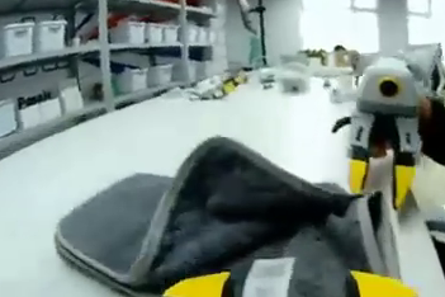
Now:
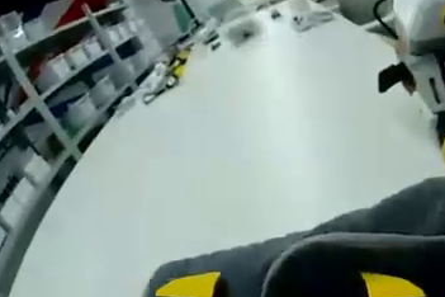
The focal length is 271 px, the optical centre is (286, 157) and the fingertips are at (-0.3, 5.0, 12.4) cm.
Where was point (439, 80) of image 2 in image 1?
[366, 129]
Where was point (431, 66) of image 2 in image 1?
[366, 120]
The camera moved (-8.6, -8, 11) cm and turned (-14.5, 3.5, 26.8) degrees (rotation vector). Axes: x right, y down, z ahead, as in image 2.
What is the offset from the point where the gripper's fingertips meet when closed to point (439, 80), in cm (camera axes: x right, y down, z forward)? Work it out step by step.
Same point in image 1: (366, 129)
Lens distortion: too large to triangulate
Depth by eye ≈ 19.3 cm
Right of the camera ≈ 12.7 cm
Down from the camera ≈ -6.4 cm
From the fingertips = (right, down, depth) − fingertips = (12.7, -6.4, 19.3) − (-0.3, 5.0, 12.4) = (13.0, -11.4, 6.9) cm
Between the fingers? no
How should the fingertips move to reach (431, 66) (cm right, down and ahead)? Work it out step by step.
Same point in image 1: (366, 120)
Lens distortion: too large to triangulate
Depth by eye ≈ 19.9 cm
Right of the camera ≈ 12.4 cm
Down from the camera ≈ -7.8 cm
From the fingertips = (right, down, depth) − fingertips = (12.4, -7.8, 19.9) − (-0.3, 5.0, 12.4) = (12.7, -12.8, 7.5) cm
Between the fingers? no
